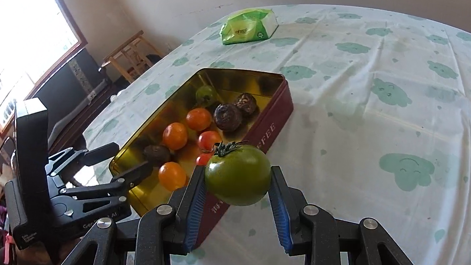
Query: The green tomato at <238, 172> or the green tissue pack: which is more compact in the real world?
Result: The green tomato.
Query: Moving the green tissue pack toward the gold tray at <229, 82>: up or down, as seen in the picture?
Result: Down.
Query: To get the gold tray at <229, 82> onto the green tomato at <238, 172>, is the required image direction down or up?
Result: Down.
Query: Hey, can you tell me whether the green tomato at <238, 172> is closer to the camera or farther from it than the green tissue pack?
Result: Closer.
